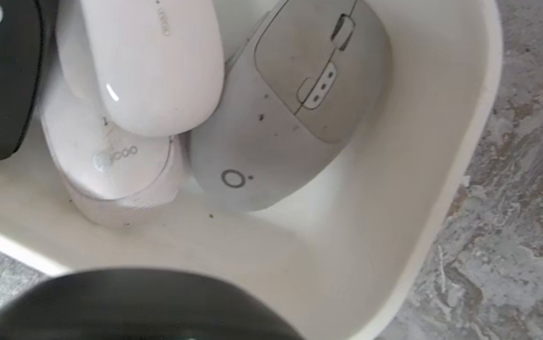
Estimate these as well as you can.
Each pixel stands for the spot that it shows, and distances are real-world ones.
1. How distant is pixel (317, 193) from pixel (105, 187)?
4.4 inches
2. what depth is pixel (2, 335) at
2.4 inches
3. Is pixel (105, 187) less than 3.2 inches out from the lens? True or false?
false
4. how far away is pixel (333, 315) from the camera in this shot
7.7 inches
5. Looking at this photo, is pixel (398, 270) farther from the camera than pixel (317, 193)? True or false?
false
